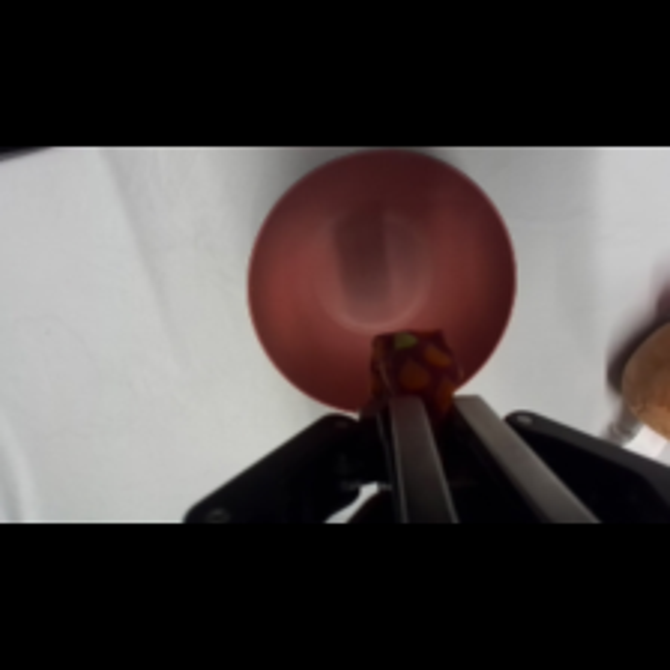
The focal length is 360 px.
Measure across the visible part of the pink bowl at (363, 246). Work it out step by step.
Physical size ~ 17.0 cm
Edge pixels: (253, 309), (510, 240)
Apparent size = sqrt((510 - 253)**2 + (309 - 240)**2) = 266 px
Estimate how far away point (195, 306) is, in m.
0.300
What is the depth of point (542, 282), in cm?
28.6
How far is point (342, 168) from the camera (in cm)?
22.2
